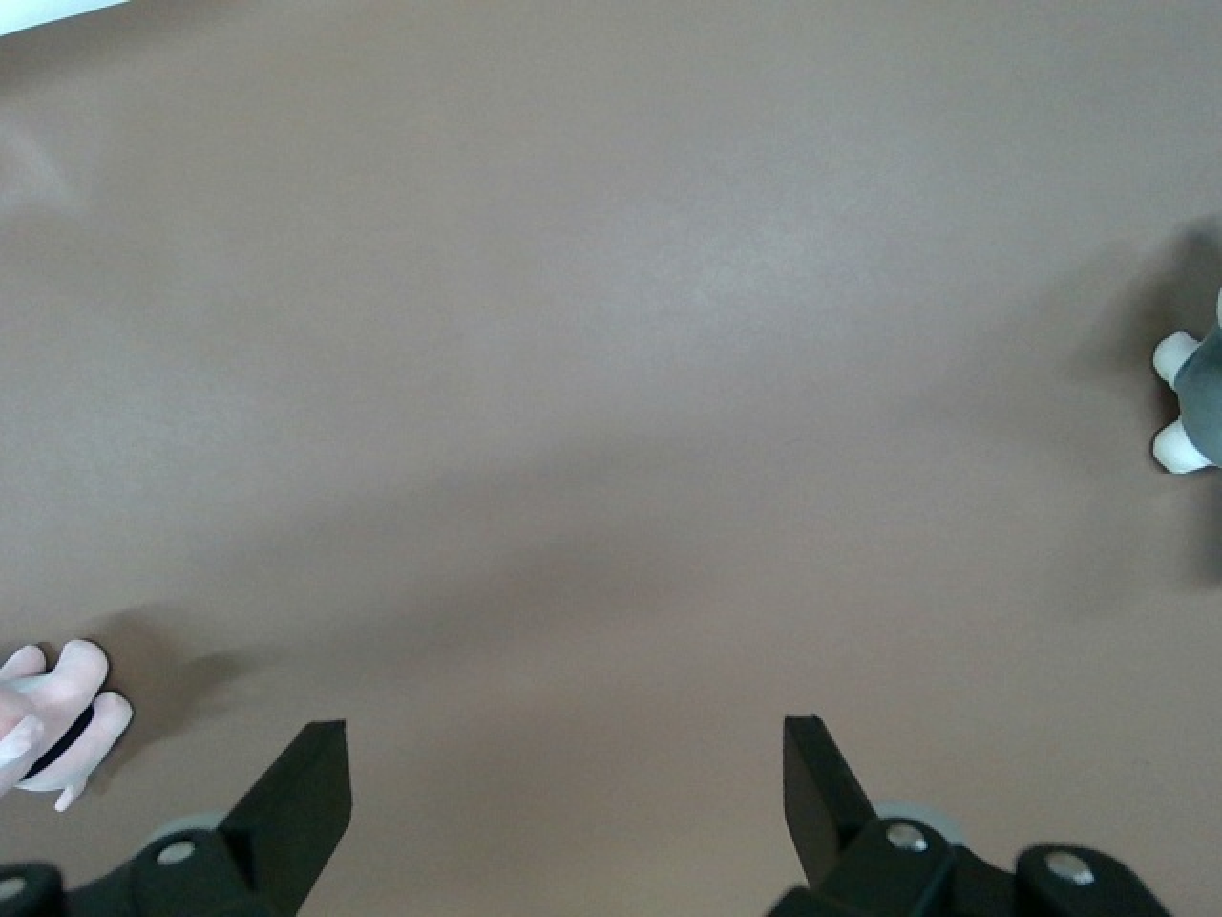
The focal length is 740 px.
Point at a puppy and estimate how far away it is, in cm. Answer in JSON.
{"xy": [56, 723], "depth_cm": 58.9}
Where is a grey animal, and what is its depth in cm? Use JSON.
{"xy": [1194, 400], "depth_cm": 54.7}
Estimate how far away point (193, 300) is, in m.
0.608
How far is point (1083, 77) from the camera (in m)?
0.555
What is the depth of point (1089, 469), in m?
0.601
